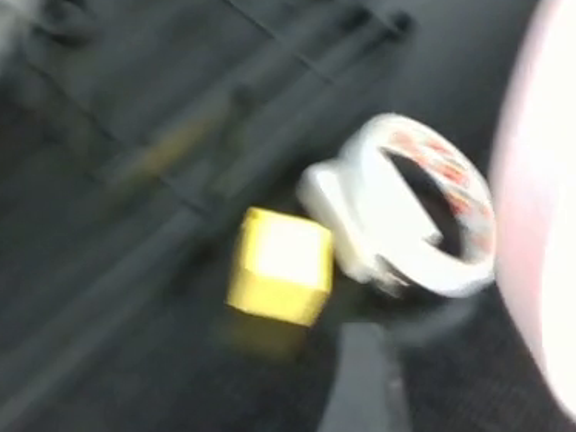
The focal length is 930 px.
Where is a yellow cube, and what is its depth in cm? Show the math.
Location: (282, 266)
Endpoints: (272, 320), (295, 216)
Size in the image = √((295 - 272)² + (320 - 216)²) = 107 px
Real size ≈ 5.5 cm
Depth = focal length · real size / size in the image = 930 · 5.5 / 107 = 47.8 cm
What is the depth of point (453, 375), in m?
0.485
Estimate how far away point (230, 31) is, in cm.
61.6
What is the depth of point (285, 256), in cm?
46.7
